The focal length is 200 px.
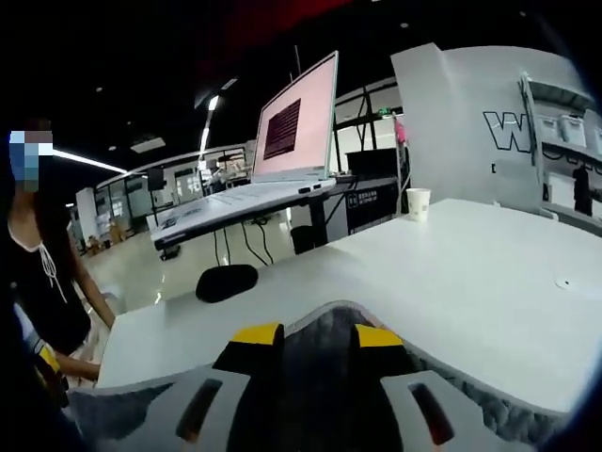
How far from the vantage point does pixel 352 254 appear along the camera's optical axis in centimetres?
34.7

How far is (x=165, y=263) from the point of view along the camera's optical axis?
232.7cm

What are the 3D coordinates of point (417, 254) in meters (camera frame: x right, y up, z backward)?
(0.182, -0.035, -0.309)

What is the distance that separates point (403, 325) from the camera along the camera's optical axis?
16.8cm

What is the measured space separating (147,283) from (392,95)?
4572 millimetres

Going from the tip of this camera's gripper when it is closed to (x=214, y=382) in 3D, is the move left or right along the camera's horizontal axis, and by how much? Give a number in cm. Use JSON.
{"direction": "left", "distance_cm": 4.6}

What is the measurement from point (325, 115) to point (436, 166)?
7.388 ft

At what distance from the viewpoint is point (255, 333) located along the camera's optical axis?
0.300ft

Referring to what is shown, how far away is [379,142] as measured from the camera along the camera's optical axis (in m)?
3.097

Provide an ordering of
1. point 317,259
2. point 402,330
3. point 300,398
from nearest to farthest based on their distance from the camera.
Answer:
point 300,398 < point 402,330 < point 317,259

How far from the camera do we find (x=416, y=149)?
2.025 meters

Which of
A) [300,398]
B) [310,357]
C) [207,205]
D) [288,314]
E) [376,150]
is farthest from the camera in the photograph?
[376,150]

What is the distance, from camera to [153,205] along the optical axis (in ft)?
7.706

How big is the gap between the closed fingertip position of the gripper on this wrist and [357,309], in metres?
0.061

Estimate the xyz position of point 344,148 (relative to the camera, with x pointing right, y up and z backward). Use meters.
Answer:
(0.672, 1.776, -3.780)

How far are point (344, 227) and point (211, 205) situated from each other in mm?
1879

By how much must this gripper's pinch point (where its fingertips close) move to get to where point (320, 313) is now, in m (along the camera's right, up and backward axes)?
(-0.004, -0.017, -0.045)

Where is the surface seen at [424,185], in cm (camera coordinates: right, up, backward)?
(137.1, 60.2, -208.4)

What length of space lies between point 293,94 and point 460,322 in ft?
1.577

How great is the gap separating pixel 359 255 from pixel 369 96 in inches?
147.67

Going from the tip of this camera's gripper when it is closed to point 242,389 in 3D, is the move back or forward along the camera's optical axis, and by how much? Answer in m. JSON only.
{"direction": "back", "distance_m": 0.079}

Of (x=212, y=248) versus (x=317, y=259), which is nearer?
(x=317, y=259)

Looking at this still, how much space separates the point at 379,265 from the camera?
0.296 metres

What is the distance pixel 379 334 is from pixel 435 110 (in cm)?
257.2

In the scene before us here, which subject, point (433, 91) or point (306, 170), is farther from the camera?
point (433, 91)

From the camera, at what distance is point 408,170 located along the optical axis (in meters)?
2.159

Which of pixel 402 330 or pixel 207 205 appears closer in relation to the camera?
pixel 402 330
